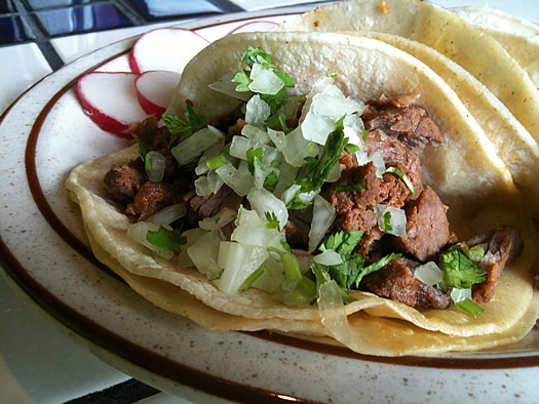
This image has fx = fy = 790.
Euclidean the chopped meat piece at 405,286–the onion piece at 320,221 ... 3 centimeters.
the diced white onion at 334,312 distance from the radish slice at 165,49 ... 17 centimeters.
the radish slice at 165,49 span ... 3 centimeters.
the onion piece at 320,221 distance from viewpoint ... 22 centimeters.
